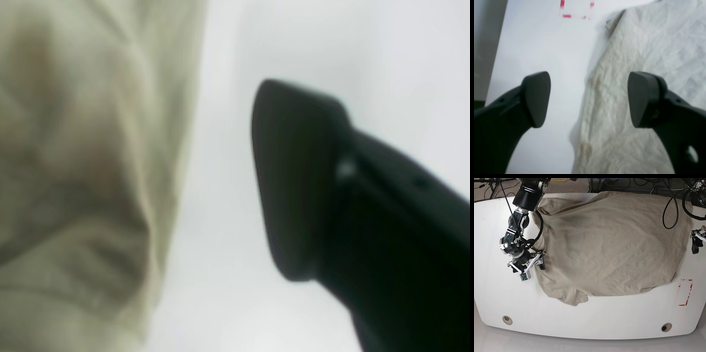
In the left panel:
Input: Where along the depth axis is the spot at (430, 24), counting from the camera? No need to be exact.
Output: I'd say 24 cm.
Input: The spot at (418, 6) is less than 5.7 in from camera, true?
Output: no
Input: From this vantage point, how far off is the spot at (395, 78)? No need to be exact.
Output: I'd estimate 24 cm.
